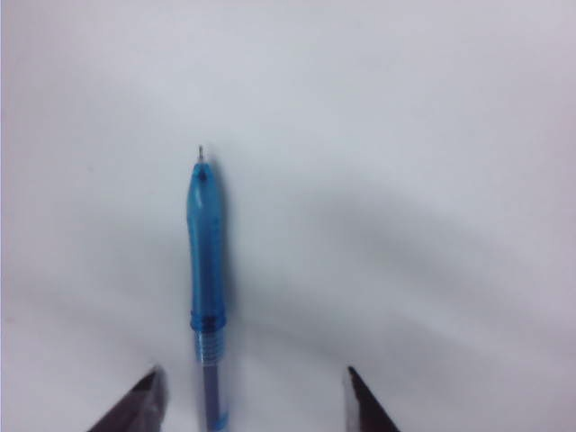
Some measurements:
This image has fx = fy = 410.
how far to strafe and how far to raise or lower to aim at the pen seen at (202, 207)
I need it in cm. Leave out the unit. Positive means right and up.
Answer: -1.8, +2.2
